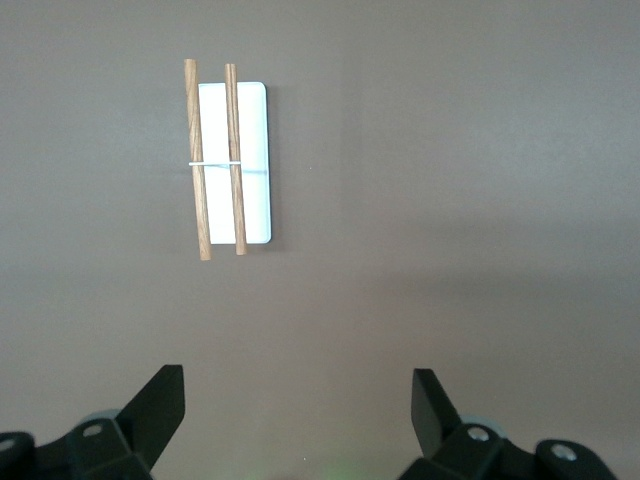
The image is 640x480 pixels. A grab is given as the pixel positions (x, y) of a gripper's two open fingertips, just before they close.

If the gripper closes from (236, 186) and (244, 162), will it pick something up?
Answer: No

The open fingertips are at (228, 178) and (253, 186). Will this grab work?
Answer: Yes

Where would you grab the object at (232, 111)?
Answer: [[226, 163], [253, 163]]

